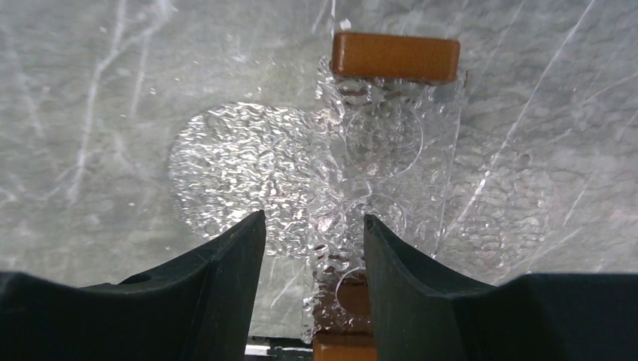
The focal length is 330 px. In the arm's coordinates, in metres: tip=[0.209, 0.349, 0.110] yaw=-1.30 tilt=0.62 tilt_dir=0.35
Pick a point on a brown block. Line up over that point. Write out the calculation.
Brown block: pixel (371, 56)
Spot straight below the gripper: (325, 171)
Error right in the picture ~ 0.025 m
Error up in the picture ~ 0.073 m
Picture right, in the arm's axes = (cos(yaw), sin(yaw)) = (cos(-1.30), sin(-1.30)) = (0.267, -0.964)
Picture up, in the arm's axes = (-sin(yaw), cos(yaw)) = (0.964, 0.267)
Move = error right * picture right + error up * picture up = 0.025 * (0.267, -0.964) + 0.073 * (0.964, 0.267) = (0.077, -0.005) m
New position = tip + move = (0.209, 0.349) + (0.077, -0.005) = (0.286, 0.344) m
Length of the move = sqrt(0.077**2 + (-0.005)**2) = 0.077 m
Lined up before the move (within 0.02 m)? 0.077 >= 0.02, so no
